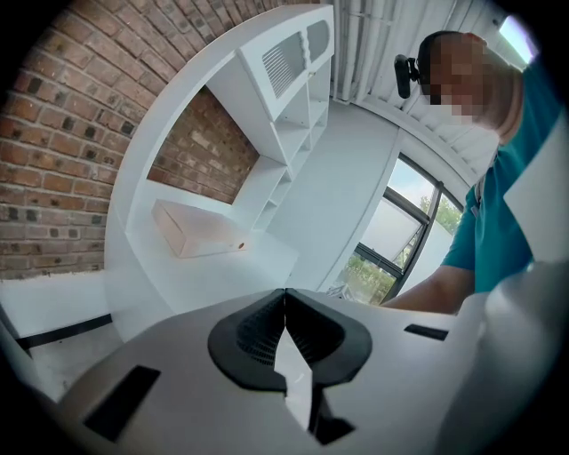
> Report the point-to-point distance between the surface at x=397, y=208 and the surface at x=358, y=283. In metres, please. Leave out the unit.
1.18
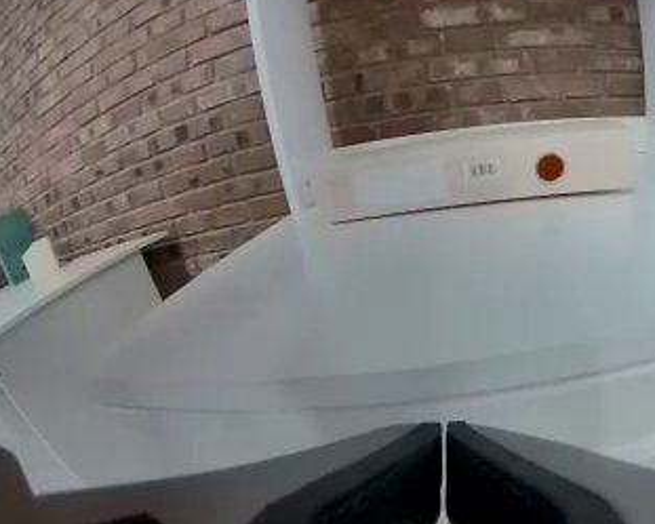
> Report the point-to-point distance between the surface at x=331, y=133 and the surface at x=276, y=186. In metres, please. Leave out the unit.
0.19
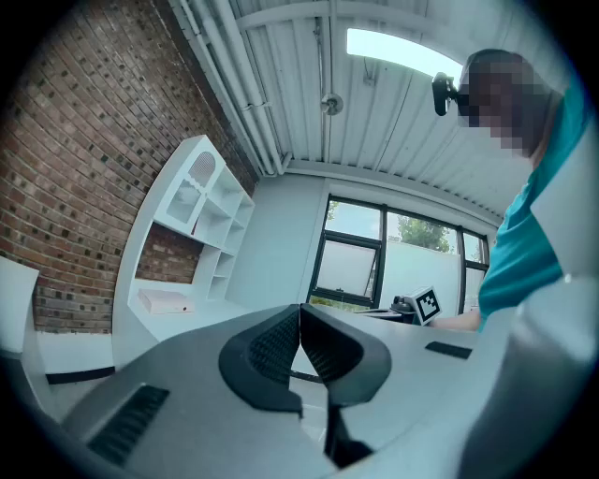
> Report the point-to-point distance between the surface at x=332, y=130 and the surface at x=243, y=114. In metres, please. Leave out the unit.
1.07
